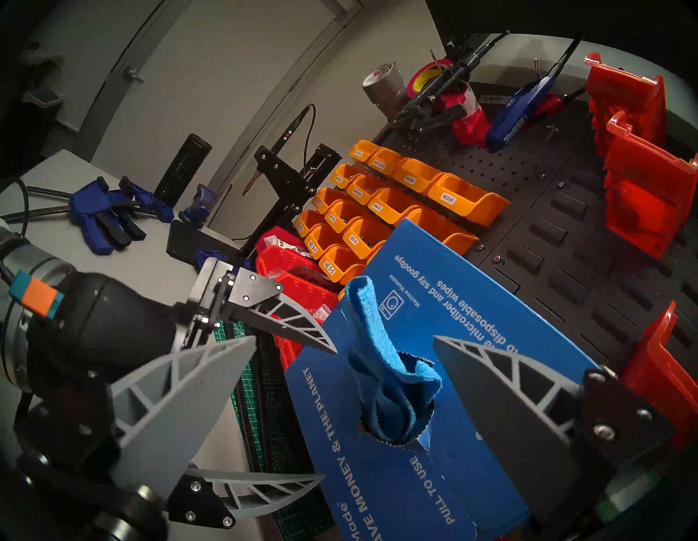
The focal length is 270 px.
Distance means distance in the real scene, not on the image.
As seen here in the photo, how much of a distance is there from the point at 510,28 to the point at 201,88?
75.00 inches

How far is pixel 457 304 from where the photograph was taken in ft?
0.483

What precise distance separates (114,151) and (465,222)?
2283mm

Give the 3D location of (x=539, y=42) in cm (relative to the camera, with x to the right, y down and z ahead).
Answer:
(58.4, -67.3, 59.7)

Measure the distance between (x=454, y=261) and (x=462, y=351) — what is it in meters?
0.084

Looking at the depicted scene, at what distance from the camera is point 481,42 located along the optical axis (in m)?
0.658

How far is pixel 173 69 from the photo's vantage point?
1480 mm

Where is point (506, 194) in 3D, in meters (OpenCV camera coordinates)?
(0.268, -0.121, 0.412)

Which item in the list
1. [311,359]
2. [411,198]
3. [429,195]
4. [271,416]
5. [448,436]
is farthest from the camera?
[411,198]

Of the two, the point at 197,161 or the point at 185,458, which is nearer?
the point at 185,458

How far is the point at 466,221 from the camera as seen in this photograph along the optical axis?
1.467 feet

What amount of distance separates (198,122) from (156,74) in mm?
433

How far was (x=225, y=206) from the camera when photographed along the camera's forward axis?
2.019 metres

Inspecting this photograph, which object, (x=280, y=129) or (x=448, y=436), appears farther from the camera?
(x=280, y=129)

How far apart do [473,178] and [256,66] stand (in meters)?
1.967

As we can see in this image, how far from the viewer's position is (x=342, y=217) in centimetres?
61.5

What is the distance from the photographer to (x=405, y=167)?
19.36 inches

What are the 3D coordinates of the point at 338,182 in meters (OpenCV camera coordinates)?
(-0.014, -0.206, 0.631)

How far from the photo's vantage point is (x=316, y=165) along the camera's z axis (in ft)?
2.060

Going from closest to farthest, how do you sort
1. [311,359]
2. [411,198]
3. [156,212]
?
1. [311,359]
2. [411,198]
3. [156,212]

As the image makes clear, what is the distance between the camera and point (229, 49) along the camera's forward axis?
156.2 cm

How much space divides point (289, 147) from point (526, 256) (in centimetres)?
153.7

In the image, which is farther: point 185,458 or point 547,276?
point 547,276
